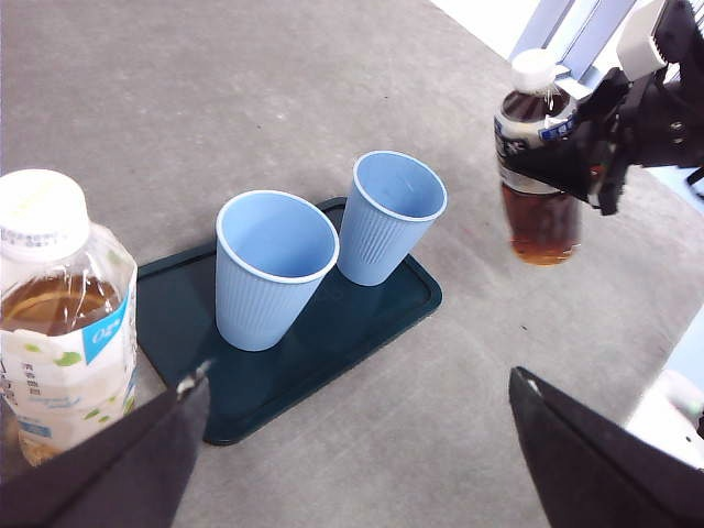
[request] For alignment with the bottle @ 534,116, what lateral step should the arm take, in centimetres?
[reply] right by 14.1 centimetres
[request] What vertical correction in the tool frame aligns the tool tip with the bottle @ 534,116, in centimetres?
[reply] up by 4.1 centimetres
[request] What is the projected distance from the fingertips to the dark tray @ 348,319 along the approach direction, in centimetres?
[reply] 29.6 centimetres
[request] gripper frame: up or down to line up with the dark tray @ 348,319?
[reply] down
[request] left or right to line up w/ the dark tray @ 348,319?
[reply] left
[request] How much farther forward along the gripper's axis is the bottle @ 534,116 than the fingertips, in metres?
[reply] 0.322 metres
